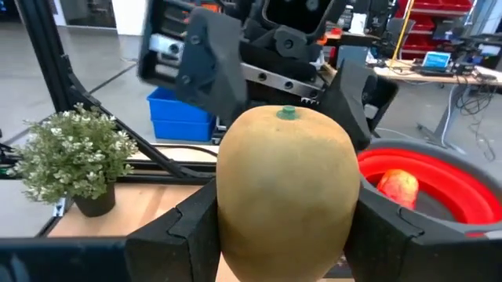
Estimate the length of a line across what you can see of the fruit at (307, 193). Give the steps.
True span ≈ 4.3 cm
Edge pixels: (217, 193), (358, 193)
Span in pixels = 358 − 217 = 141 px
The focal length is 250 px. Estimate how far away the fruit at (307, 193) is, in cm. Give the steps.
Depth = focal length × true span / span in pixels = 250 × 4.3 / 141 = 7.6 cm
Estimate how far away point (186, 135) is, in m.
2.434
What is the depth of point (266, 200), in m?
0.071
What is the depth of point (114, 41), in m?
5.221
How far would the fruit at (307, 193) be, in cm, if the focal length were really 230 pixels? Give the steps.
Depth = focal length × true span / span in pixels = 230 × 4.3 / 141 = 7.0 cm
